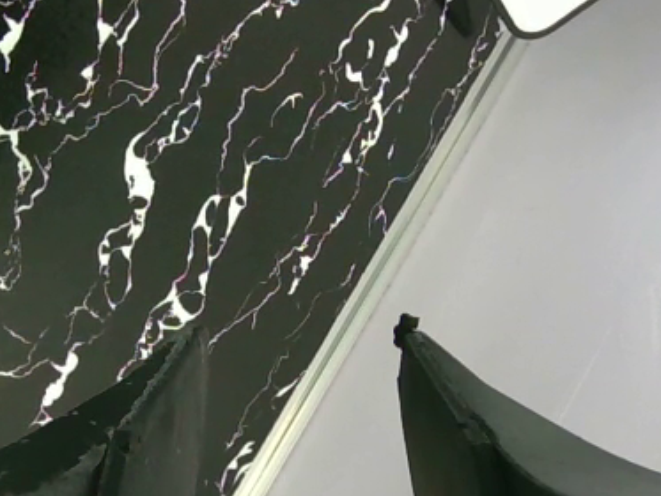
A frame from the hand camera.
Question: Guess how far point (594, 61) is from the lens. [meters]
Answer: 0.559 m

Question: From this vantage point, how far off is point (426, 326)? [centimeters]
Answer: 52.6 cm

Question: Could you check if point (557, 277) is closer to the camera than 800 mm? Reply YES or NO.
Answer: YES

